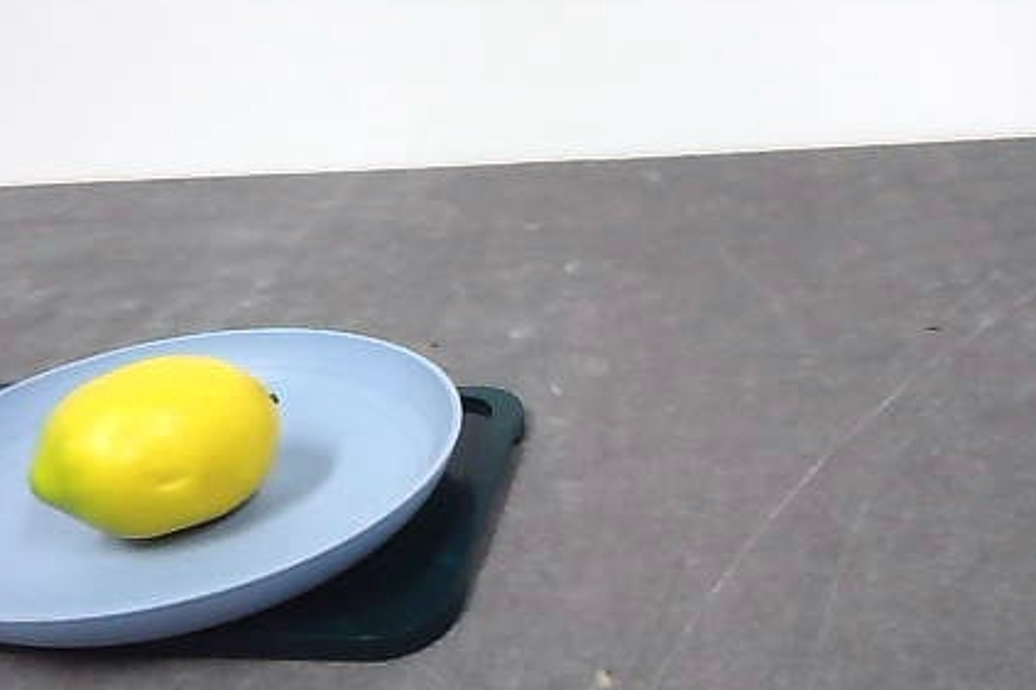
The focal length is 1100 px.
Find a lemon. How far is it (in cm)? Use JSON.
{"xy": [157, 446], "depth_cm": 34.1}
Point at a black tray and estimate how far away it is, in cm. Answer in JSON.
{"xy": [397, 600], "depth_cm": 34.0}
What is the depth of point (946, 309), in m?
0.504
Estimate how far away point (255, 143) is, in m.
0.752
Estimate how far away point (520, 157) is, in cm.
74.3
